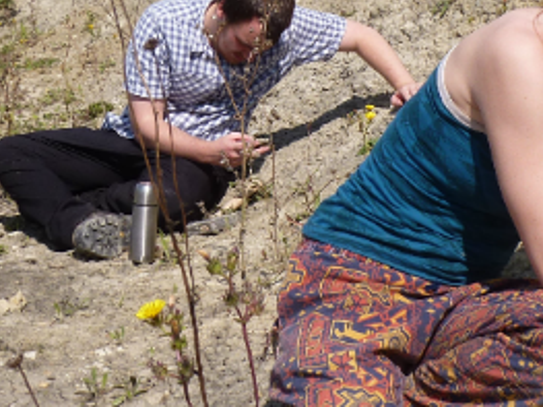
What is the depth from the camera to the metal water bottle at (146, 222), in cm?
379.1
